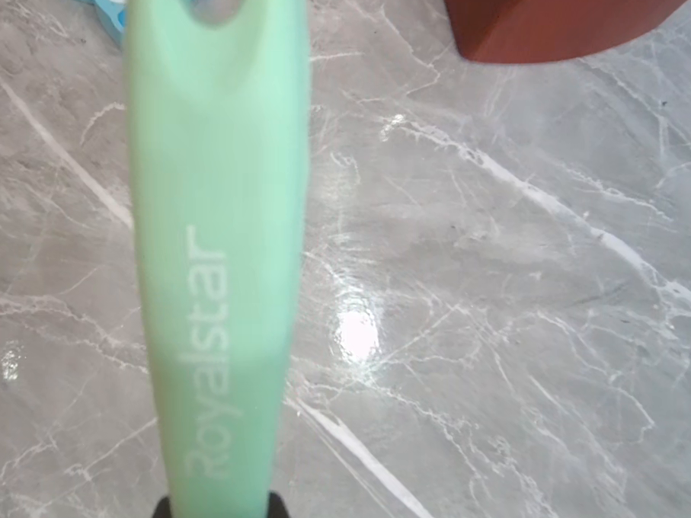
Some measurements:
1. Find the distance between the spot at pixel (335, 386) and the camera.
201 mm
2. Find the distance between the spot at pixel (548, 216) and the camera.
234 mm
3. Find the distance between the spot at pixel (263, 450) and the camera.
64 mm
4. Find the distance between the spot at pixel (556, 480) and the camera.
220 mm
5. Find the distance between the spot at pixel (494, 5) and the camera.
209 mm
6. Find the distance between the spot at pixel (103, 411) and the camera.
175 mm
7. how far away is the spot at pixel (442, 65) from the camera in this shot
230 mm
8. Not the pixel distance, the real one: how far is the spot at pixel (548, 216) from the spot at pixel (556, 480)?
95 mm
